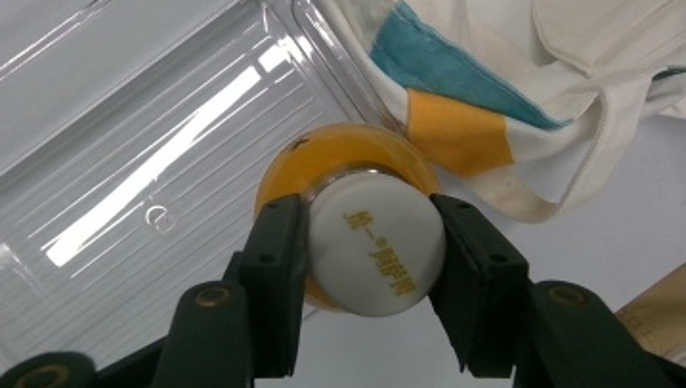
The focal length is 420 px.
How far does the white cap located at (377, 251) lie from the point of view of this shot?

9.1 centimetres

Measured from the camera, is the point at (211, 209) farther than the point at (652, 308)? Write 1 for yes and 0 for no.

0

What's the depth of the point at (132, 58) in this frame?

23.1 centimetres

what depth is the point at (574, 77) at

21.6 centimetres

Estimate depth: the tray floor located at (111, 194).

23.5 centimetres

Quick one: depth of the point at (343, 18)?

19.0 centimetres

